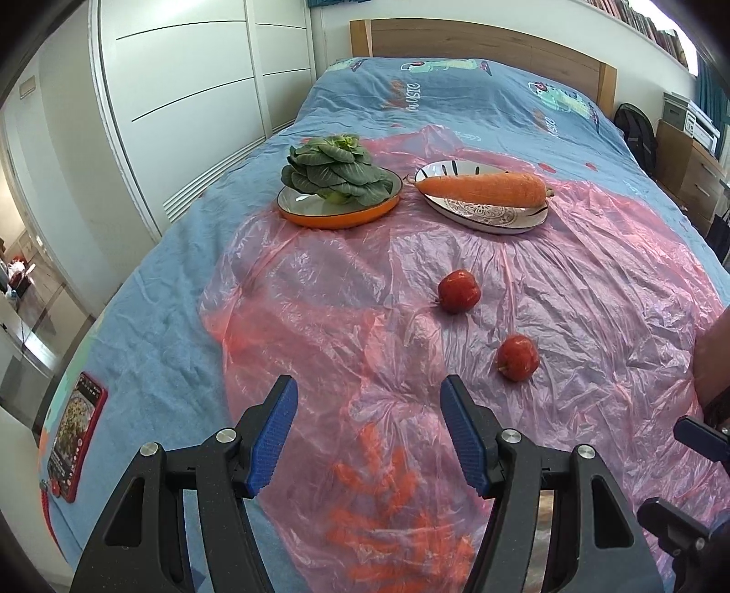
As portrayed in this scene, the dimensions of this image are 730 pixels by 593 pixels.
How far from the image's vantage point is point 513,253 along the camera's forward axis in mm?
266

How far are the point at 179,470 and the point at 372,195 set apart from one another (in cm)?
34.5

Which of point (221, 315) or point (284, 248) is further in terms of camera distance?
point (284, 248)

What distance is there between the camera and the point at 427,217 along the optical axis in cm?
31.6

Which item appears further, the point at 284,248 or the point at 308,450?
the point at 284,248

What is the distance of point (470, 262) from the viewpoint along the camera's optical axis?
260mm

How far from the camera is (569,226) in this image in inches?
11.21

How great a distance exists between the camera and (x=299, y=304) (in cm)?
22.5

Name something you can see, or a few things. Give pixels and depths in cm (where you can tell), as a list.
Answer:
- carrot [483,189]: 30.4 cm
- blue bedspread [154,310]: 26.2 cm
- orange plate [337,214]: 33.5 cm
- wooden headboard [479,41]
- leafy green vegetable [335,169]: 30.5 cm
- red case [75,435]

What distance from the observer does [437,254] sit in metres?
0.265

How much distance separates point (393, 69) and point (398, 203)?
946 mm

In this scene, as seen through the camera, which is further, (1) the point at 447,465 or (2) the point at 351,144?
(2) the point at 351,144

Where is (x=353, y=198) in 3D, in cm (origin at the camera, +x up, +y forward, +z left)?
(14.8, 35.5, 1.6)

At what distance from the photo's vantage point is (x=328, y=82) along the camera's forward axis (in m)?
0.835

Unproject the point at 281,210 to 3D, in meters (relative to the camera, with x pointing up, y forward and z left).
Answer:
(0.125, 0.333, 0.108)

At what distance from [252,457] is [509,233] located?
32.5 cm

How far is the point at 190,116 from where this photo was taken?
620 millimetres

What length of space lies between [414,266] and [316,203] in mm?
180
